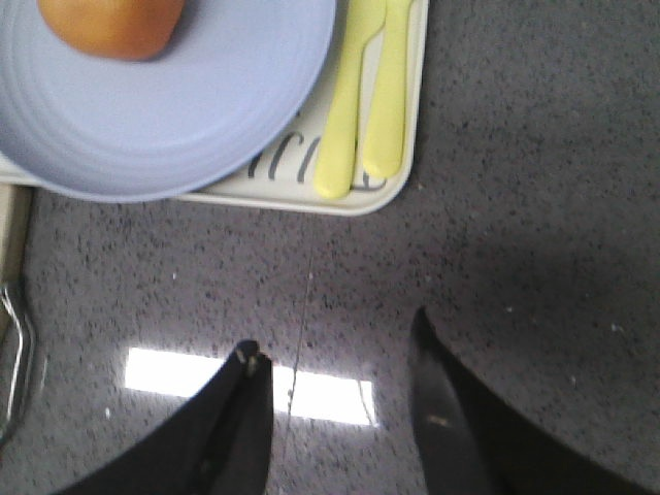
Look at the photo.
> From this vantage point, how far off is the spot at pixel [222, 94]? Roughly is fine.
30 centimeters
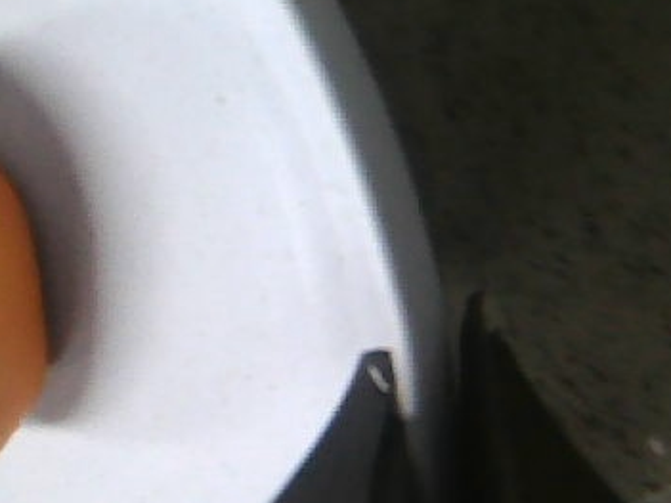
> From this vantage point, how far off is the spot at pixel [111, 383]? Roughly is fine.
17 centimeters
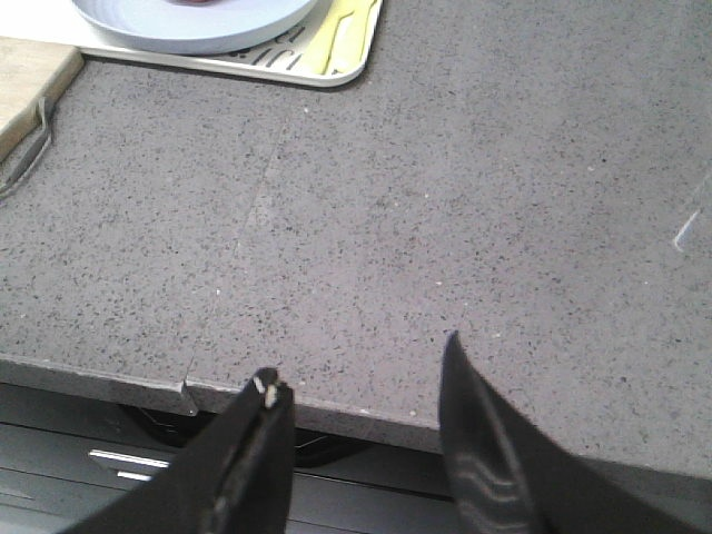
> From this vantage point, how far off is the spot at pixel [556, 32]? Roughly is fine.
49 centimeters
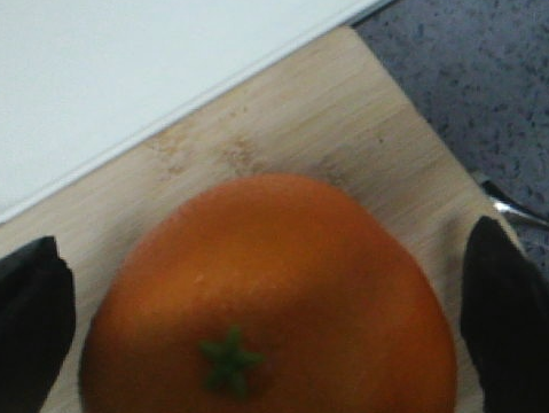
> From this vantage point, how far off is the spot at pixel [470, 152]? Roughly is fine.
17 centimeters
